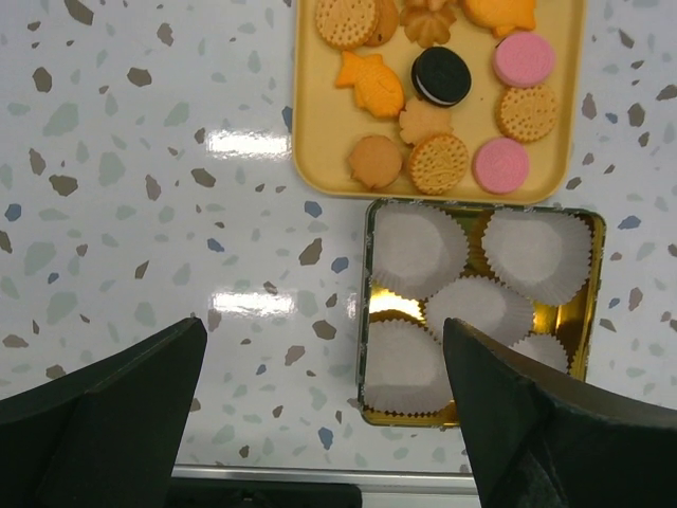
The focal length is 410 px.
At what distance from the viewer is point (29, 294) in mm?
342

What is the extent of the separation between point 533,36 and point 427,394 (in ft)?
0.971

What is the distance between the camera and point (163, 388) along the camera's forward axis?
11.3 centimetres

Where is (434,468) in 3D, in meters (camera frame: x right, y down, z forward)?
(0.081, 0.191, 0.371)

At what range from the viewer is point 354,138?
1.080 feet

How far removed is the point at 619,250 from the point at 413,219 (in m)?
0.185

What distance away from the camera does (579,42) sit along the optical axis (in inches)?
12.41

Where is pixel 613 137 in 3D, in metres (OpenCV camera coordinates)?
(0.222, -0.100, 0.338)

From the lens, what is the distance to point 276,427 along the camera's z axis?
0.362 metres

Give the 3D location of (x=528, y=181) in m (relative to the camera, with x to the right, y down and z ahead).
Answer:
(0.150, -0.062, 0.337)

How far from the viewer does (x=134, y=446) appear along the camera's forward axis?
97 millimetres

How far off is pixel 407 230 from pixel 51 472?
0.286m

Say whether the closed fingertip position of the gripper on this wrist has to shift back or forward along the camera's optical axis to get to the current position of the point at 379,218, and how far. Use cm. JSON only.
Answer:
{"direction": "forward", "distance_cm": 18.3}

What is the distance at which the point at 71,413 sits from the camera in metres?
0.074

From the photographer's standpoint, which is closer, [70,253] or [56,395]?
[56,395]

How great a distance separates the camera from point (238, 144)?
1.086ft

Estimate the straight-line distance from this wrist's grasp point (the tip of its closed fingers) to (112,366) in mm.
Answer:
70

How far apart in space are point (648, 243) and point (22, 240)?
527mm

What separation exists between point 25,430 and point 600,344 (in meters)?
0.408

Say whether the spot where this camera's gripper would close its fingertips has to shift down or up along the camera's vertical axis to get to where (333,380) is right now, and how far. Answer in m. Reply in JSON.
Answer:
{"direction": "down", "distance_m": 0.082}

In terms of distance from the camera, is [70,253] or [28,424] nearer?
[28,424]

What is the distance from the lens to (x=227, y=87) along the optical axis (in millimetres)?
325

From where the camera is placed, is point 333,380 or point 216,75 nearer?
point 216,75

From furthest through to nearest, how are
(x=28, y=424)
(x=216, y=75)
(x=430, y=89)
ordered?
(x=216, y=75)
(x=430, y=89)
(x=28, y=424)

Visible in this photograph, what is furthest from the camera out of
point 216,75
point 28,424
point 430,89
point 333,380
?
point 333,380

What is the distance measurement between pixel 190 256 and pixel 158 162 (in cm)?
8.0

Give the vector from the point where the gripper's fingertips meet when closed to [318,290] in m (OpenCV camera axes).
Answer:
(-0.014, 0.003, 0.200)
